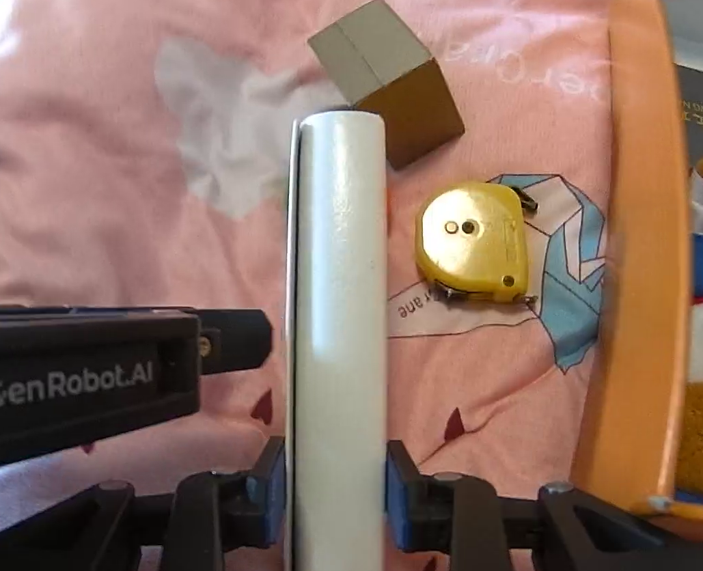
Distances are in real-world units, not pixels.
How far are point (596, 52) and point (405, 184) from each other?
151mm

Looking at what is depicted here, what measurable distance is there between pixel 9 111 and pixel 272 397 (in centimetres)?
17.9

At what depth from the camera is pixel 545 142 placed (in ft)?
0.78

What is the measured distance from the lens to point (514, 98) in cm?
24.9

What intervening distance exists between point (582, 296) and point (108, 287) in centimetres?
19.7

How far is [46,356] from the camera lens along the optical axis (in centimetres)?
6.2

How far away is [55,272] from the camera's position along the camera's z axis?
17.6cm

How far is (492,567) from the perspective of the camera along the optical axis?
0.06 metres

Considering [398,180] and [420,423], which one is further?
[398,180]

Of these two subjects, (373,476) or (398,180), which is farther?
(398,180)

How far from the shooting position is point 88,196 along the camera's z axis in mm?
196

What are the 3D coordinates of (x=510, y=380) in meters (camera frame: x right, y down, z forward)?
(0.066, 0.039, 0.204)

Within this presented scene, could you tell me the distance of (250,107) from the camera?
0.903ft

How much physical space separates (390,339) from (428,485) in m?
0.12

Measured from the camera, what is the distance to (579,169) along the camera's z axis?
0.754 feet

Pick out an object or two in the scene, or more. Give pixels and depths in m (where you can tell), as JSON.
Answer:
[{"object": "yellow tape measure", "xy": [473, 251], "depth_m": 0.217}, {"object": "orange box", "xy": [630, 213]}, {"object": "long white glasses case", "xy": [340, 309]}]

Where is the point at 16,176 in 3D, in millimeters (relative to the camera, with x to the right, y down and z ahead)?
(-141, -50, 181)

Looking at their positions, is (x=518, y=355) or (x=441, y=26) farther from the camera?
(x=441, y=26)
